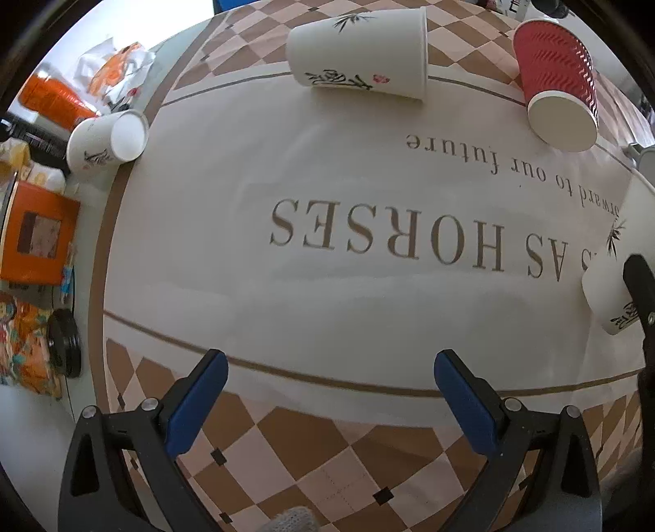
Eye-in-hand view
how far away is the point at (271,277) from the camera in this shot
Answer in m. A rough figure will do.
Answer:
about 0.14 m
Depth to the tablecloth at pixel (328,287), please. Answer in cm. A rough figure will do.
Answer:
about 14 cm
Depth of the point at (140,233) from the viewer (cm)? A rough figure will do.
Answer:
about 16 cm
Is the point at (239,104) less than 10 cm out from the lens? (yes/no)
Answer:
no
